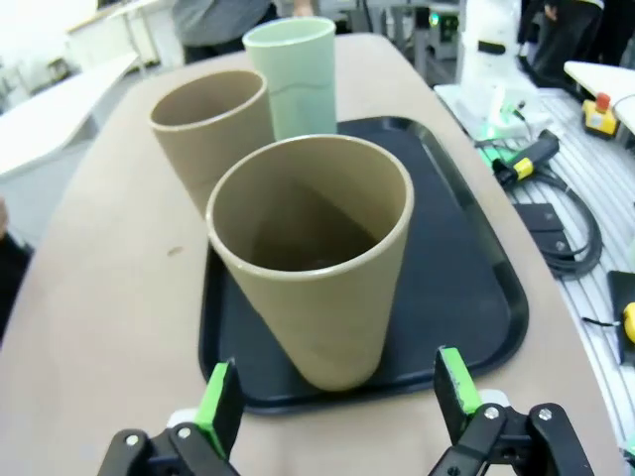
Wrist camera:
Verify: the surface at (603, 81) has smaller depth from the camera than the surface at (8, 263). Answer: no
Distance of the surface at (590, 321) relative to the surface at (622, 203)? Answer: ~29.8 cm
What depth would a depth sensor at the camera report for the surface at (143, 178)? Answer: Close to 45.4 cm.
